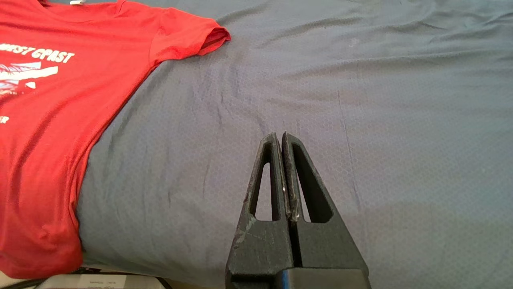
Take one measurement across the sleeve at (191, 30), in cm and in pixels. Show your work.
Actual span ~ 12.7 cm
Endpoints: (153, 38), (219, 25)
Span in pixels = sqrt((219 - 153)**2 + (38 - 25)**2) = 67 px
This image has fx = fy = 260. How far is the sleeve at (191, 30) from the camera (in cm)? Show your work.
Depth = focal length * actual span / span in pixels = 260 * 12.7 / 67 = 49.3 cm
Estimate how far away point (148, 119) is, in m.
0.375
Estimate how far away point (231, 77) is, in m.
0.421
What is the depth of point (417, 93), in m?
0.396
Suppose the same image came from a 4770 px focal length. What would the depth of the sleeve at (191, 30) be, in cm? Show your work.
Depth = focal length * actual span / span in pixels = 4770 * 12.7 / 67 = 904.2 cm
